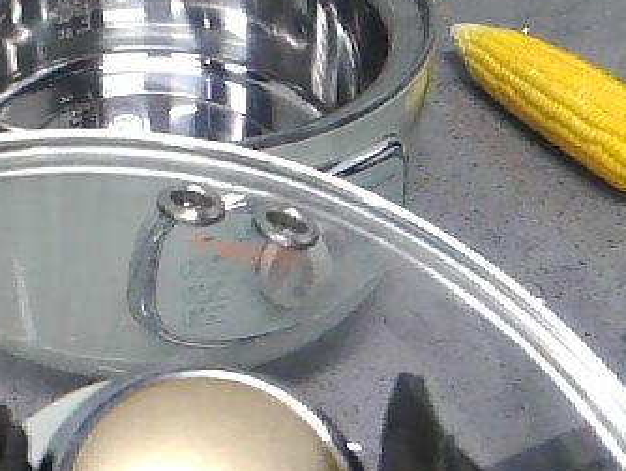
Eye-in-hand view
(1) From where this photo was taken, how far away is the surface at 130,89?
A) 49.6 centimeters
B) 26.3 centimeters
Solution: A
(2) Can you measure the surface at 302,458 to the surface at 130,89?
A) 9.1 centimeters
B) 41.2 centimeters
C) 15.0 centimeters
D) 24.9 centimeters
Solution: B
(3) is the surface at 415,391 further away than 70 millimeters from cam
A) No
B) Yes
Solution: B
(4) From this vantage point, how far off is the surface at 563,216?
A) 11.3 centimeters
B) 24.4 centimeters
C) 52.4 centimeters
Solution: C
